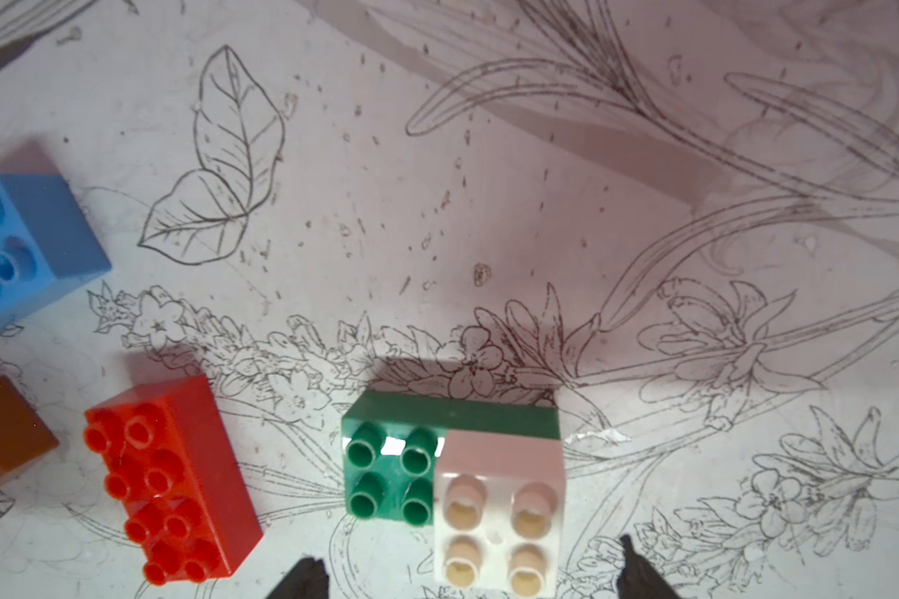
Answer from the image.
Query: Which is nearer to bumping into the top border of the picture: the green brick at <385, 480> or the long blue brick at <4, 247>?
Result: The long blue brick.
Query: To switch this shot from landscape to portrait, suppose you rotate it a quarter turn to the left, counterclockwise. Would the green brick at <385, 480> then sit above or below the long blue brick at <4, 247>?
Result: Above.
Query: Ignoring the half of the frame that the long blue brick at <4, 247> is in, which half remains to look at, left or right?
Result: Right.
